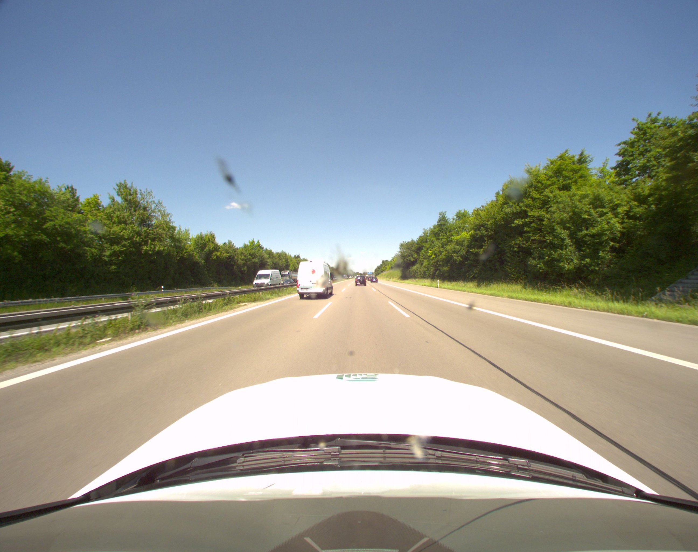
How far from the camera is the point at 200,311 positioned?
37.5ft

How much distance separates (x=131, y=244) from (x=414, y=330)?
4291cm

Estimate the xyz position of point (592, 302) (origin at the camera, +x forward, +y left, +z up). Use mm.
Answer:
(11919, -10897, -1249)

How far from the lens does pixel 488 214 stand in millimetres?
27395

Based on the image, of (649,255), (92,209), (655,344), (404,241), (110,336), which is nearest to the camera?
(655,344)

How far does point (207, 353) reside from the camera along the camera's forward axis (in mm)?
5330

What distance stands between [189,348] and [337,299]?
40.6 feet

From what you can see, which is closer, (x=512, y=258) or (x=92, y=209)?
(x=512, y=258)

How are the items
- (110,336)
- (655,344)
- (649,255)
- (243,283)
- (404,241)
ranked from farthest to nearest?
(404,241), (243,283), (649,255), (110,336), (655,344)

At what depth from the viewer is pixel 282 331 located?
293 inches

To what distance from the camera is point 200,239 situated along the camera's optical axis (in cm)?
4935

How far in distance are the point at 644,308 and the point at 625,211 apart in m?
6.86

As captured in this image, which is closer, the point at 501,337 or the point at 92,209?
the point at 501,337

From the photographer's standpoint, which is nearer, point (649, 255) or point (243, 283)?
point (649, 255)

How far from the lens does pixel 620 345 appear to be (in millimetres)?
5518

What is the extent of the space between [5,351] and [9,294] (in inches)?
1107

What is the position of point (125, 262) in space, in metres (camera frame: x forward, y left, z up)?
(34.21, 29.90, 1.60)

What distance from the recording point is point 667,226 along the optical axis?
12.4 m

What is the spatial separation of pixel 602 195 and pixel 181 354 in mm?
20598

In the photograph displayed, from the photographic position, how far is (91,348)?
234 inches

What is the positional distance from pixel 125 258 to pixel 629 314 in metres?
46.0

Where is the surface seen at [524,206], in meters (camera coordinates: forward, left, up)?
(20.67, -13.50, 5.34)

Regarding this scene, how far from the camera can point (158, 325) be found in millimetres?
8677
